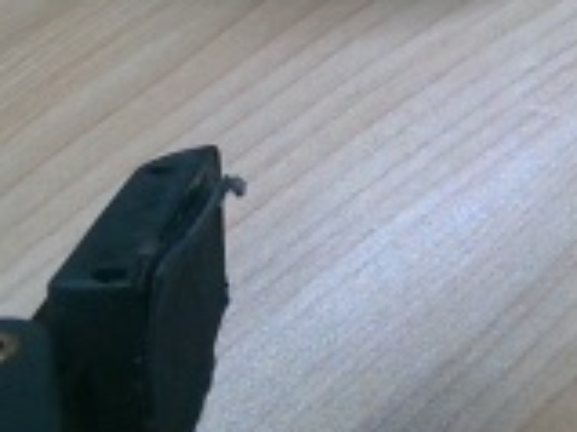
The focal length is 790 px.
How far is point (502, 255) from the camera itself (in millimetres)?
148

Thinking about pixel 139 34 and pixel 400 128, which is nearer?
pixel 400 128

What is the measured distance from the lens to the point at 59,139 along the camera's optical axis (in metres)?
0.18

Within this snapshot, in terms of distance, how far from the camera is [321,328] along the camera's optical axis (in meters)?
0.14

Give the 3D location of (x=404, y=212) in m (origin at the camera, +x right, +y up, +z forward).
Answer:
(0.023, 0.001, 0.156)

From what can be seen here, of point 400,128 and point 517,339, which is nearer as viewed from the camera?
point 517,339

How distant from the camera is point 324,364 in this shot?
0.463ft

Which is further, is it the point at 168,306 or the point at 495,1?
the point at 495,1

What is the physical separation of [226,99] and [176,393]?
0.10 meters

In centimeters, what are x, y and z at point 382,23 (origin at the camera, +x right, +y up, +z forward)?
(2.3, 4.6, 18.4)

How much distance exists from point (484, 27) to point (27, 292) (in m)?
0.12

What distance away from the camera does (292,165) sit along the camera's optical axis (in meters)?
0.17

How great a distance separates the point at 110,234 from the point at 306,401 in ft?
0.22

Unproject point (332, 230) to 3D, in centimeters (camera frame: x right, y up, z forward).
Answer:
(0.9, -0.3, 15.6)

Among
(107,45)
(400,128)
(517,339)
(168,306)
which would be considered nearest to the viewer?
(168,306)

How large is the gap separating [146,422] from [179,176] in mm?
29

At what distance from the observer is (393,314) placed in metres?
0.14

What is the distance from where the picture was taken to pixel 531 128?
6.42 inches

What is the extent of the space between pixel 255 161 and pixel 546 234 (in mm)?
61

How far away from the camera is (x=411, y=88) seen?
17.3 centimetres

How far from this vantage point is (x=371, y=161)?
0.16 m

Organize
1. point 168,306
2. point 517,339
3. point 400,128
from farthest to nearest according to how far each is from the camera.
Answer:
point 400,128 > point 517,339 > point 168,306

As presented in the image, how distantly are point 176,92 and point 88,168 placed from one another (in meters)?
0.03
